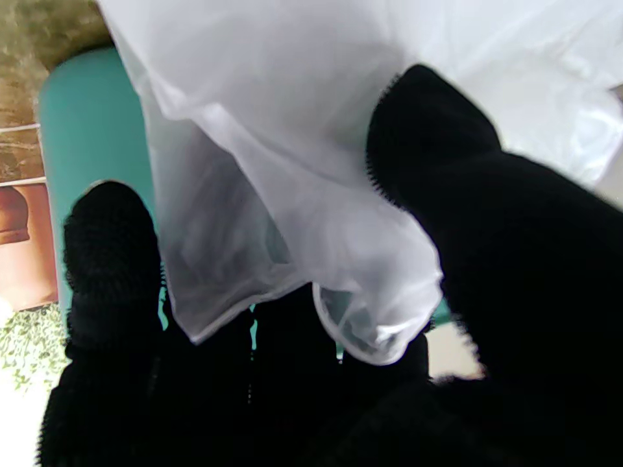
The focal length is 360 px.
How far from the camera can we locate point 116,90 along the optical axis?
13.6 cm

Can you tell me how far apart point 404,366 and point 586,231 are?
66mm

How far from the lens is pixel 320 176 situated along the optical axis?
0.330ft

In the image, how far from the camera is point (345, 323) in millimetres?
112

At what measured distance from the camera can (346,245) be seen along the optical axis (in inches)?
4.19

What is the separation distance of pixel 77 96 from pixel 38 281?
1.327 feet

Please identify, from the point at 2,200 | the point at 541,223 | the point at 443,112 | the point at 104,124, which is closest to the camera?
the point at 541,223

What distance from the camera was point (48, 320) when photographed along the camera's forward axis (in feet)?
1.437

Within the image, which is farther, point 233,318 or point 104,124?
point 104,124

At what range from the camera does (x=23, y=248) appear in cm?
41.9

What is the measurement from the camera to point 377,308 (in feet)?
0.364

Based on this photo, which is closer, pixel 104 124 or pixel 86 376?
pixel 86 376

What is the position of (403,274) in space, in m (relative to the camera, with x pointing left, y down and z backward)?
(-0.027, 0.012, -0.110)

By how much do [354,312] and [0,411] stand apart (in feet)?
1.811

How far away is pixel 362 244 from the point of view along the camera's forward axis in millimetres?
107

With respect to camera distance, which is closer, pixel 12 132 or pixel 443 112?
pixel 443 112

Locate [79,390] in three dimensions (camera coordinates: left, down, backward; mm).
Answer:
(59, 40, -86)

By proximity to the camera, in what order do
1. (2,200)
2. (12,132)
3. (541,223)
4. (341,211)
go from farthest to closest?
(2,200)
(12,132)
(341,211)
(541,223)

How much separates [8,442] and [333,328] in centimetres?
56.3

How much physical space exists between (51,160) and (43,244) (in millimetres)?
366

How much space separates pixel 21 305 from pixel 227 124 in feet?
1.613

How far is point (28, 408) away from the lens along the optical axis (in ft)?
1.418

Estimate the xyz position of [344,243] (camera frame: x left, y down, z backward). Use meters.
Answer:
(-0.009, 0.003, -0.106)
